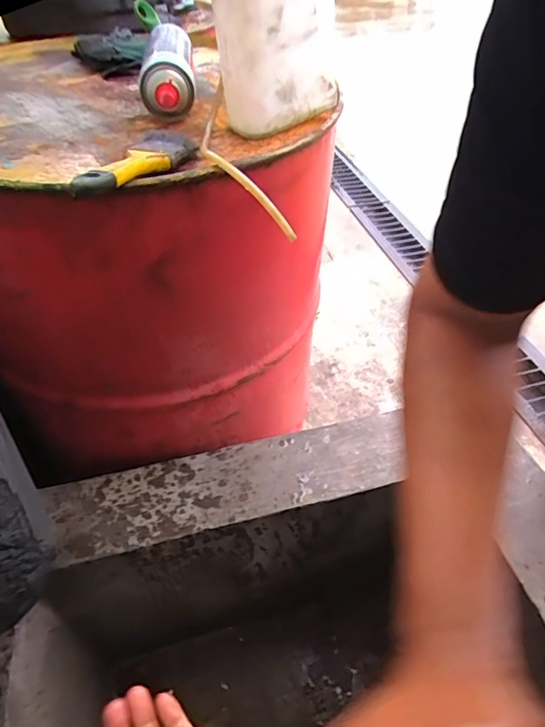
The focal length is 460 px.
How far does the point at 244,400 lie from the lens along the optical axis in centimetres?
68.2

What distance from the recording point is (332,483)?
25.61 inches

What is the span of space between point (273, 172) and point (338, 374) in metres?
1.022

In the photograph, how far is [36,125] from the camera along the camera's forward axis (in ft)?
1.737

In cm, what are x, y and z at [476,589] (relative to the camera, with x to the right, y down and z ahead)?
(12.0, 13.2, 27.1)

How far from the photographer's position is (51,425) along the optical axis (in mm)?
665

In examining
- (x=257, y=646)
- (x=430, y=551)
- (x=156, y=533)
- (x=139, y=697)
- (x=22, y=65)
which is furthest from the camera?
(x=257, y=646)

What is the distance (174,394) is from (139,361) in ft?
0.275

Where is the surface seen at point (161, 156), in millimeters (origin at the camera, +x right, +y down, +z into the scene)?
(-101, -187, 417)

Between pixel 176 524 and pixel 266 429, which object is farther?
pixel 266 429

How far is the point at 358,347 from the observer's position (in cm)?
153.0

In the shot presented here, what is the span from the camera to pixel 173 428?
25.86 inches

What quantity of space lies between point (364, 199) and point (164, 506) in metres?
2.077

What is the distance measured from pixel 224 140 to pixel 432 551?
0.450m

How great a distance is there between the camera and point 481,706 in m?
0.226

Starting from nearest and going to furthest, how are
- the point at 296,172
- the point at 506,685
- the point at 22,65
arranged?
the point at 506,685 → the point at 296,172 → the point at 22,65

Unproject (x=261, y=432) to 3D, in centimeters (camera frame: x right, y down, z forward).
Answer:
(-1.9, 11.9, 79.1)

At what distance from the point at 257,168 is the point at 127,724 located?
48.3 cm

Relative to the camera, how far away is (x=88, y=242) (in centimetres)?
42.8

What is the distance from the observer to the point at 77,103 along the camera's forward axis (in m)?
0.600

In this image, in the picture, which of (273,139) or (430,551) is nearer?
(430,551)

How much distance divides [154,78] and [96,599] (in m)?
0.685

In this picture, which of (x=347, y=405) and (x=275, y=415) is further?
(x=347, y=405)
